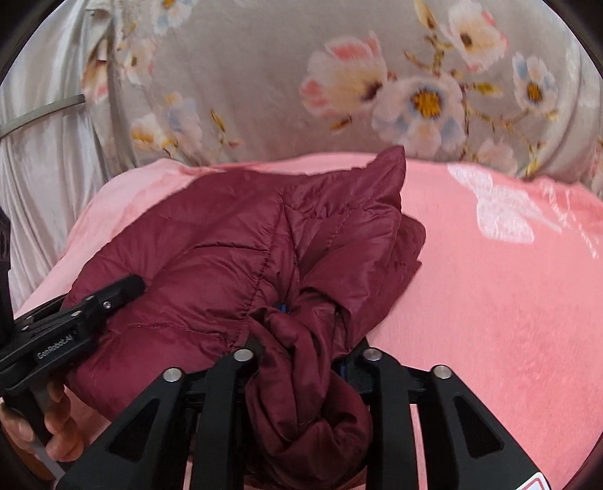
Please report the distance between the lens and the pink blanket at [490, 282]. About 184 mm.
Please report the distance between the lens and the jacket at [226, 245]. About 134 mm.
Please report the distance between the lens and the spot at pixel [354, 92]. About 370 mm.
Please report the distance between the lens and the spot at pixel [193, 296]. About 110 mm.
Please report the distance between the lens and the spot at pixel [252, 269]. About 123 mm.
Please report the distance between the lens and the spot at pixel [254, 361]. About 76 mm.
